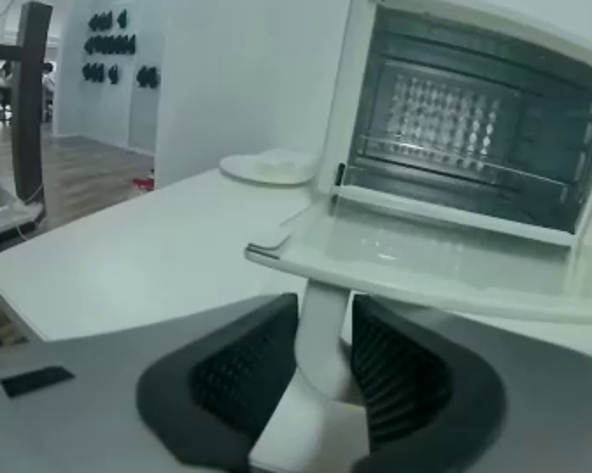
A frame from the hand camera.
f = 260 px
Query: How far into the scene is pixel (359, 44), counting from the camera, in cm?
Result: About 22.3 centimeters.
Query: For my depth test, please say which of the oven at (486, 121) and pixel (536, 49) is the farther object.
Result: The oven at (486, 121) lies farther out.
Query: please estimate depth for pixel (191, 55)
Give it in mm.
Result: Close to 611 millimeters.
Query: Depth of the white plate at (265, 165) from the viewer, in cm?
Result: It's 38.5 centimeters away.
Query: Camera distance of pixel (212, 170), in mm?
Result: Depth: 393 millimeters.
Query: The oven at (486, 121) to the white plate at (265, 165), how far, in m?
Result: Around 0.434 meters, point to point.
